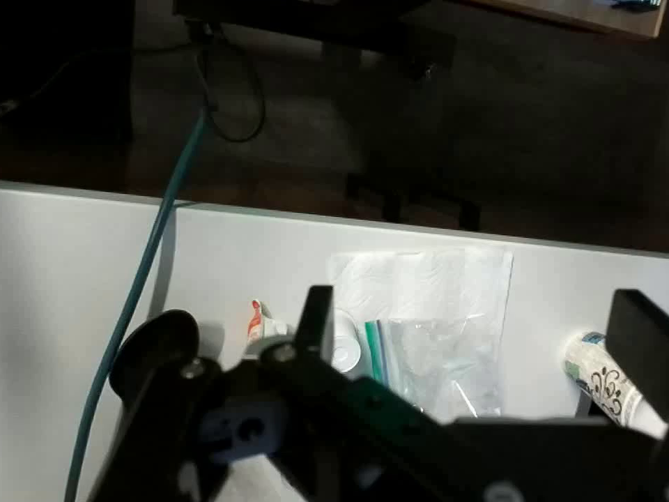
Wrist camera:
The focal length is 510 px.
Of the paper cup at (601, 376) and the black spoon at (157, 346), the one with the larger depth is the paper cup.
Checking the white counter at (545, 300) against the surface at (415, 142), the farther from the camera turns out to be the surface at (415, 142).
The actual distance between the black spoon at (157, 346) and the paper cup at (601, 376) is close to 16.8 in.
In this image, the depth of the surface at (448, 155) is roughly 51.6 in.
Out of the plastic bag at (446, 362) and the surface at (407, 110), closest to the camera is the plastic bag at (446, 362).
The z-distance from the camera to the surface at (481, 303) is 20.5 in.
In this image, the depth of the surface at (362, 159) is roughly 49.9 in.
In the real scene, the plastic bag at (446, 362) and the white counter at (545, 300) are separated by 5.0 in, point to point.
